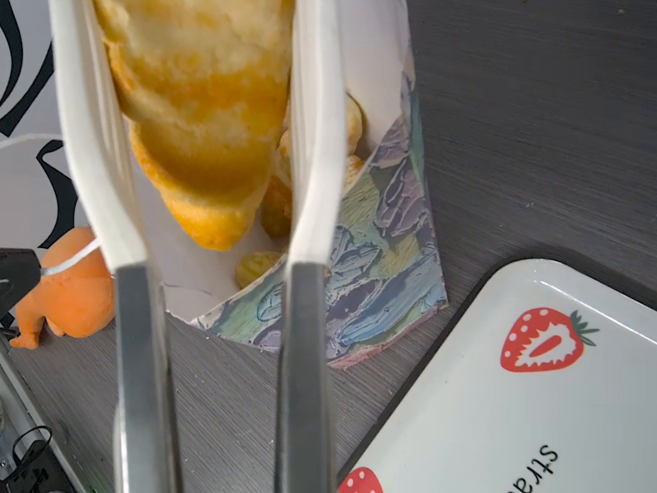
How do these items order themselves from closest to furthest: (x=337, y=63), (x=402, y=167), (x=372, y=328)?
(x=337, y=63) → (x=402, y=167) → (x=372, y=328)

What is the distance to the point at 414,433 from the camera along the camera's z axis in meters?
0.361

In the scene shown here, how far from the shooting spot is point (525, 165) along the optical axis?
1.386ft

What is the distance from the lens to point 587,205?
400 millimetres

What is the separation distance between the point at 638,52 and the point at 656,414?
0.286m

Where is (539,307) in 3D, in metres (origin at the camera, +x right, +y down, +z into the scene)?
(0.163, 0.048, 0.373)

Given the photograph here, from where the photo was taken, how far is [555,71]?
0.446 meters

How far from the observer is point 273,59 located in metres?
0.106

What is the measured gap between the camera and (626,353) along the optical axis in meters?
0.355

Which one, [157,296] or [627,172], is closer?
[157,296]

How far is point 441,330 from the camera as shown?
15.37 inches

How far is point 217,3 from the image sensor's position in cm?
9.4

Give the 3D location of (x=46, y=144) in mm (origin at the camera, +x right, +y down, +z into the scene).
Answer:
(-399, -138, 505)

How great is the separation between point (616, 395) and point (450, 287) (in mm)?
130

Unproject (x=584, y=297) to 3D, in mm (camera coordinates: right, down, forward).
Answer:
(192, 39, 369)

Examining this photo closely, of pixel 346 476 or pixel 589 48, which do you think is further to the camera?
pixel 589 48

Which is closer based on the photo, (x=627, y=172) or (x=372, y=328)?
(x=372, y=328)

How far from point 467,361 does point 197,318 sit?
283 millimetres

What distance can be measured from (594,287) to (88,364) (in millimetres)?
531

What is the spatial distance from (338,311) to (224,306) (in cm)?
9.7

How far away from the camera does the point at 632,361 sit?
35.3 cm

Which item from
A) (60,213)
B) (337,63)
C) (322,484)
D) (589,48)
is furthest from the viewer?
(60,213)

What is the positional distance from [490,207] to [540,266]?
66mm
